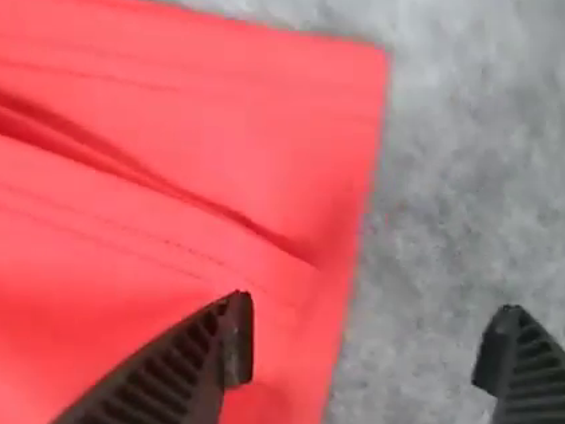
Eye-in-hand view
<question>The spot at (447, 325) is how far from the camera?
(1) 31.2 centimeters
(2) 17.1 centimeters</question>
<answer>(2) 17.1 centimeters</answer>
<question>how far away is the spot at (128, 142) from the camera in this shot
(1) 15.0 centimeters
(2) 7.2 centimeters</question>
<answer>(1) 15.0 centimeters</answer>
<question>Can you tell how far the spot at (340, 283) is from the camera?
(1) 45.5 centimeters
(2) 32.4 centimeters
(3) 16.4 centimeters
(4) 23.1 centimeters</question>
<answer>(3) 16.4 centimeters</answer>
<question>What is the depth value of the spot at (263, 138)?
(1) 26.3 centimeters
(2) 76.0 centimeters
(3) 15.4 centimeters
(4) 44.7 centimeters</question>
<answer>(3) 15.4 centimeters</answer>
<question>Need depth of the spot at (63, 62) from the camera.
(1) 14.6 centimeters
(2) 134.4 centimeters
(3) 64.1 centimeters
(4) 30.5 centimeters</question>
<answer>(1) 14.6 centimeters</answer>
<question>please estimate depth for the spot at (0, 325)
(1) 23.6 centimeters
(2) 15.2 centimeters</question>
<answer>(2) 15.2 centimeters</answer>
